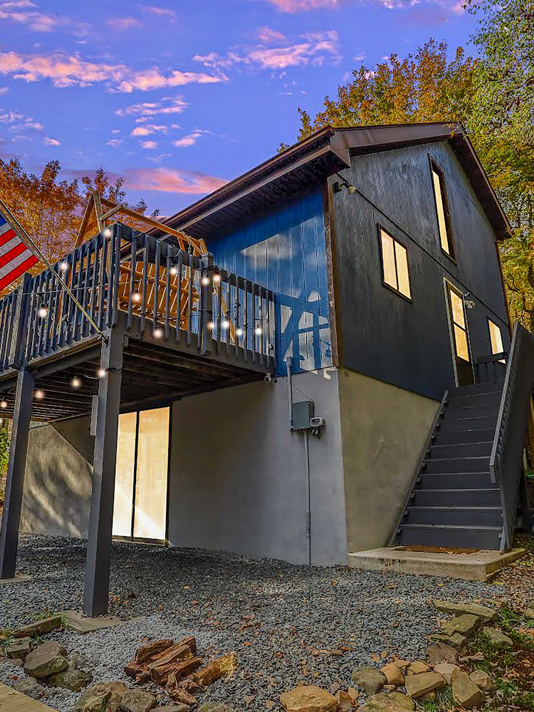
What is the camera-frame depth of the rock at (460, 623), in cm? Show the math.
Edge pixels: (441, 625), (480, 625)
Real size across the view ≈ 27.0 cm
Apparent size = 480 - 441 = 39 px
Focal length ≈ 460 px
Distance = focal length × real size / apparent size = 460 × 27.0 / 39 = 318.5 cm
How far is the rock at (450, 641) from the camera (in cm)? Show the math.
Edge pixels: (433, 634), (464, 647)
Real size across the view ≈ 21.9 cm
Apparent size = √((464 - 433)² + (647 - 634)²) = 34 px
Distance = focal length × real size / apparent size = 460 × 21.9 / 34 = 296.3 cm
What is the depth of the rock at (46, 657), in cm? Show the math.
Edge pixels: (24, 663), (68, 663)
Real size across the view ≈ 27.1 cm
Apparent size = 68 - 24 = 44 px
Distance = focal length × real size / apparent size = 460 × 27.1 / 44 = 283.3 cm
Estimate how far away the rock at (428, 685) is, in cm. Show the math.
Edge pixels: (405, 689), (443, 677)
Real size across the view ≈ 21.4 cm
Apparent size = √((443 - 405)² + (689 - 677)²) = 40 px
Distance = focal length × real size / apparent size = 460 × 21.4 / 40 = 246.1 cm
